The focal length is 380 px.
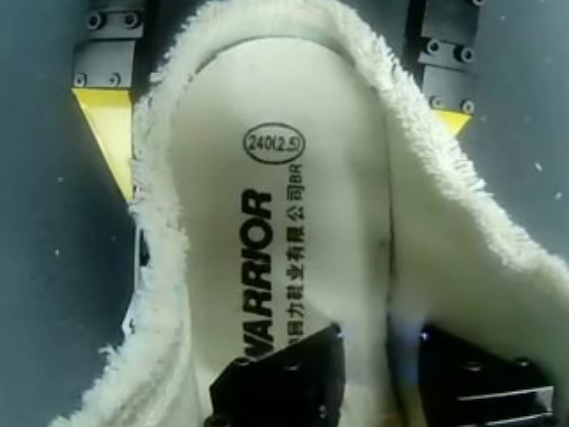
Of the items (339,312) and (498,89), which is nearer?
(339,312)

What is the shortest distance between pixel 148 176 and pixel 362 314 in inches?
2.86

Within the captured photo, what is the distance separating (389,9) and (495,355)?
0.14 m

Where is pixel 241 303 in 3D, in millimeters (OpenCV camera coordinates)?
(-13, 26, 106)

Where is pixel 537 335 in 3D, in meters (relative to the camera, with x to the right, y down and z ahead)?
(0.055, 0.029, 0.066)

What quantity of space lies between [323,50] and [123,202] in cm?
8.3

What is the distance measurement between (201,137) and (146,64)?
0.090ft

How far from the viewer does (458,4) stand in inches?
3.63

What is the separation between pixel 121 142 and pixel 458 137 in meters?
0.12

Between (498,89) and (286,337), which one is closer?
(286,337)

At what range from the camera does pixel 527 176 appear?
14.2 cm

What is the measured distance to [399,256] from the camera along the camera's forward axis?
0.11 metres

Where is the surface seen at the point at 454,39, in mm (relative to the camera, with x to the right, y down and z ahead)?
(49, -53, 96)

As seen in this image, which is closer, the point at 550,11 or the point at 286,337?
the point at 286,337

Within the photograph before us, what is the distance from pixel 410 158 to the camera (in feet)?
0.30

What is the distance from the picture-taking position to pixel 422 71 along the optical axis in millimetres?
98

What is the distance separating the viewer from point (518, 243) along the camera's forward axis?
0.07 m

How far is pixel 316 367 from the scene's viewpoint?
0.09 m

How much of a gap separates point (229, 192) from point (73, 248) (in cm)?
6.7

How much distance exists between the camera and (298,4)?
0.297ft

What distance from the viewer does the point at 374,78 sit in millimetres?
93
